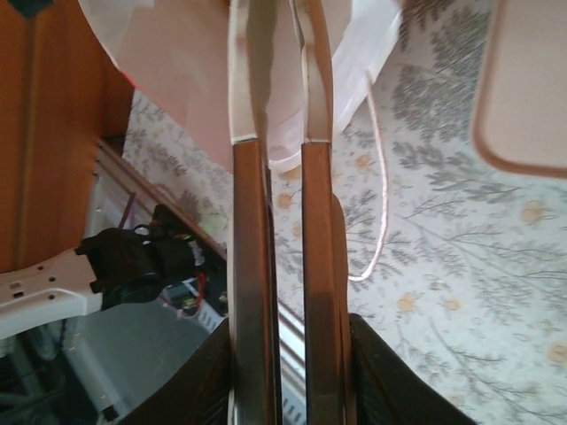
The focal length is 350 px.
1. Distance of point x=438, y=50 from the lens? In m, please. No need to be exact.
Point x=438, y=50 sits about 0.28 m away.
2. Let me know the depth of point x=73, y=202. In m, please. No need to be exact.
I'd estimate 0.67 m.
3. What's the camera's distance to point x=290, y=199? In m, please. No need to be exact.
I'd estimate 0.39 m.
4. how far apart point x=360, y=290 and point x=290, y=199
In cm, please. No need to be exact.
Roughly 13 cm.
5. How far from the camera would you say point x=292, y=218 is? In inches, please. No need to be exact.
Looks like 16 in.
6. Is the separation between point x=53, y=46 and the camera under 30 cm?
no
